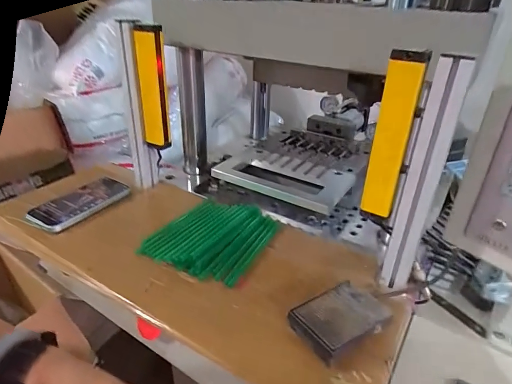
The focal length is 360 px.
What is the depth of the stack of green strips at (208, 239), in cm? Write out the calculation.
Edges: (137, 252), (278, 225)
Physical size ≈ 22.1 cm
Size in pixels = √((278 - 137)² + (252 - 225)²) = 144 px
Depth = focal length × physical size / size in pixels = 360 × 22.1 / 144 = 55.3 cm
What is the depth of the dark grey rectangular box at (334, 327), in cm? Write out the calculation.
Edges: (305, 339), (372, 294)
Physical size ≈ 9.0 cm
Size in pixels = √((372 - 305)² + (339 - 294)²) = 81 px
Depth = focal length × physical size / size in pixels = 360 × 9.0 / 81 = 40.0 cm
